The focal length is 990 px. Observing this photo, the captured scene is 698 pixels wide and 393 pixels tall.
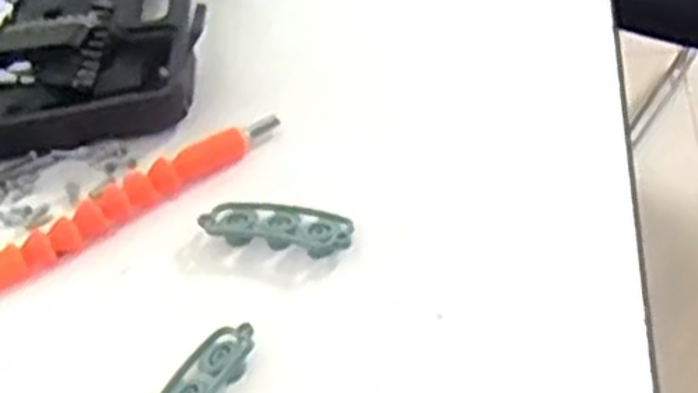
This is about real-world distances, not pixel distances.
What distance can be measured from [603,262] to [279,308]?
0.137 meters

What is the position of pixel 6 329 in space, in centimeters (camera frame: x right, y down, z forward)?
(-14.5, 5.7, 44.6)

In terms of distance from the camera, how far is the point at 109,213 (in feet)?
1.546

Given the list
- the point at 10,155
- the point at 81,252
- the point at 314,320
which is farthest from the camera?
the point at 10,155

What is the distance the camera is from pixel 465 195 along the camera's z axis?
0.438 meters

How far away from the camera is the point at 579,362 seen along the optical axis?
0.371m

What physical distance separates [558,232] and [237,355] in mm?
140

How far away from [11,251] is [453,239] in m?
0.196

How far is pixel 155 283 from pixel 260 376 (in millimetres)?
77

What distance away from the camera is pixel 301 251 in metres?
0.442

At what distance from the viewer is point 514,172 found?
17.18 inches

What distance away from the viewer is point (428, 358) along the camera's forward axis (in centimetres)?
39.2

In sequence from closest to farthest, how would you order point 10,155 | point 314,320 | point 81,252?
point 314,320
point 81,252
point 10,155

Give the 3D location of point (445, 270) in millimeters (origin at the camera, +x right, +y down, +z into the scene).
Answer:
(40, 31, 414)

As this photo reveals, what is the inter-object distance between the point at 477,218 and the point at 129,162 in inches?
7.14

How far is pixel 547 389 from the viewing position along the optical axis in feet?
1.214

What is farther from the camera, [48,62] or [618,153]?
[48,62]

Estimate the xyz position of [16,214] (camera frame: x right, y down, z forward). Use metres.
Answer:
(-0.156, 0.009, 0.495)

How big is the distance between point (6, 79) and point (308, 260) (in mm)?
216

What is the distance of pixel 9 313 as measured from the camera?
17.77 inches

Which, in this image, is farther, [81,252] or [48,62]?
[48,62]

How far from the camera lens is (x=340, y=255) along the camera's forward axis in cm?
43.4

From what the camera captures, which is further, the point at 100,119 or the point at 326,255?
the point at 100,119
